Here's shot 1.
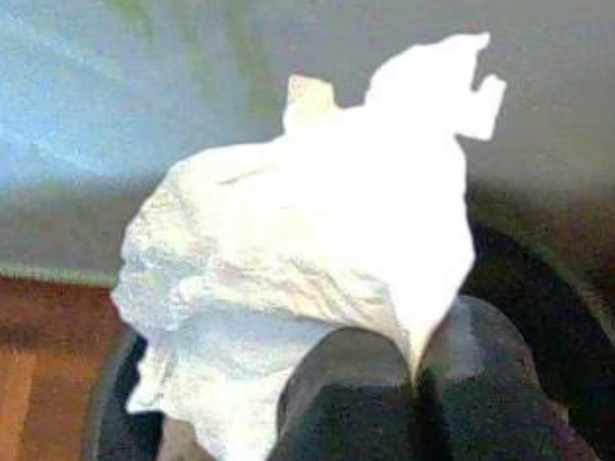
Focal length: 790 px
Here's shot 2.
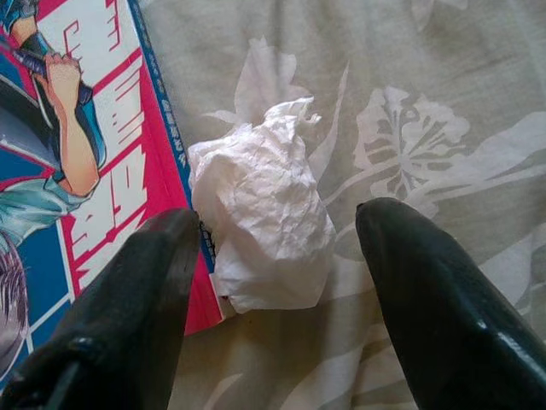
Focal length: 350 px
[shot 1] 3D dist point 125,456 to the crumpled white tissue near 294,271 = 36 centimeters
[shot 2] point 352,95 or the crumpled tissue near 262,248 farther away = Point 352,95
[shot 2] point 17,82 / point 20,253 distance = 7 centimeters
